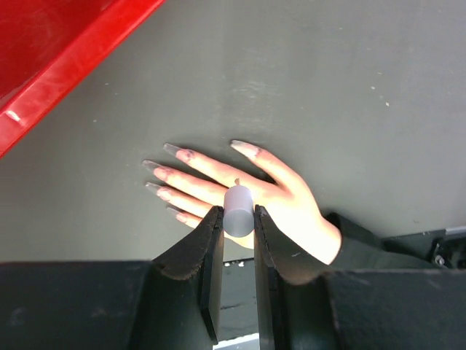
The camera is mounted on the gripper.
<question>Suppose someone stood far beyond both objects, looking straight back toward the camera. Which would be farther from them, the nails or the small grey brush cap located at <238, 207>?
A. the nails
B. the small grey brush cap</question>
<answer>B. the small grey brush cap</answer>
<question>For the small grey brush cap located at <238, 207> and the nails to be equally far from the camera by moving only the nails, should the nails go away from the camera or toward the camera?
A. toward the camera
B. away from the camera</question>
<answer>A. toward the camera</answer>
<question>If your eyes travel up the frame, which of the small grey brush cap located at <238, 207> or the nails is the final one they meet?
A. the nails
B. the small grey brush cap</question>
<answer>A. the nails</answer>
